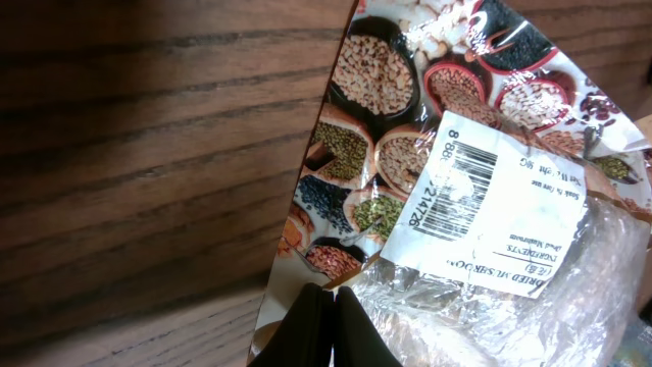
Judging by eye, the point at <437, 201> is 3.2in from the camera.
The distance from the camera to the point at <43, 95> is 1.9in.
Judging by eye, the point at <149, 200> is 2.5in from the camera.
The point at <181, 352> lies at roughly 3.4in from the camera.
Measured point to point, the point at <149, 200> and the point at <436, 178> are 2.5in apart.
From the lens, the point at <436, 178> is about 3.1in away.
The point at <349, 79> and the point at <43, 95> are 2.2in apart.
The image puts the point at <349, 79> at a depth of 3.0in.
